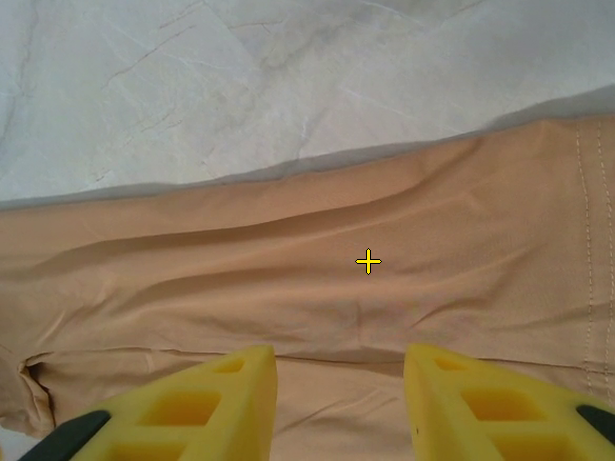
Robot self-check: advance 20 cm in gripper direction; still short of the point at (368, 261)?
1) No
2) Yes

1

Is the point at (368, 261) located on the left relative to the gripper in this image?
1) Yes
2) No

2

